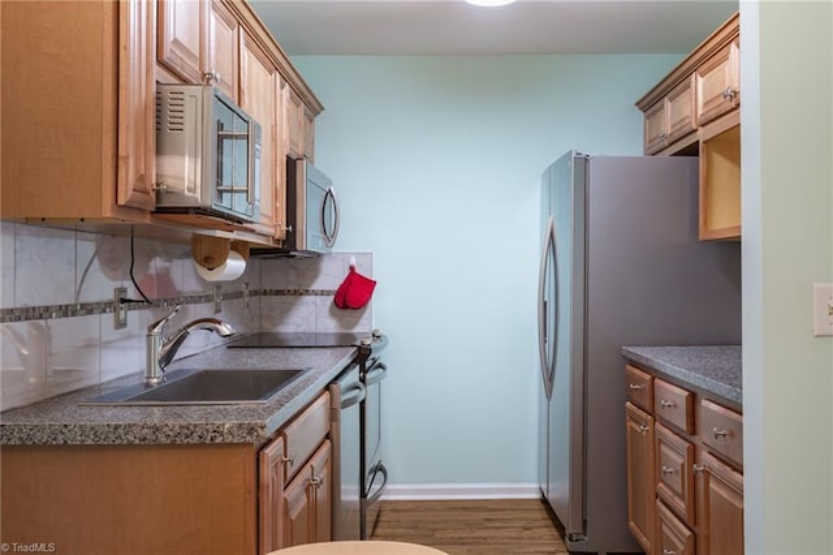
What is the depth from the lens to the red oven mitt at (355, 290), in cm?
324.6
